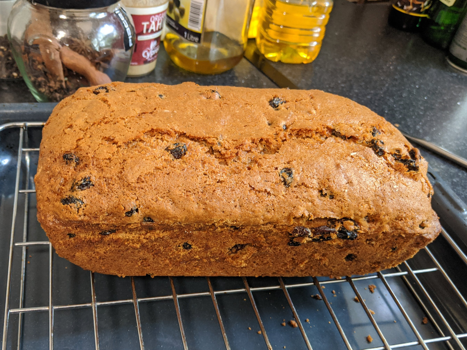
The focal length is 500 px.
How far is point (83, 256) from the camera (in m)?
0.284
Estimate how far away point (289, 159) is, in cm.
27.9
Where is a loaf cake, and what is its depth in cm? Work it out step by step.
Location: (228, 183)
Opposite edges: (37, 172), (429, 194)
Size in the image = √((429 - 37)² + (194 - 172)²) = 393 px
True size ≈ 22.0 cm
Distance from the camera = focal length · true size / size in the image = 500 · 22.0 / 393 = 28.0 cm
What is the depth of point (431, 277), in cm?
32.9
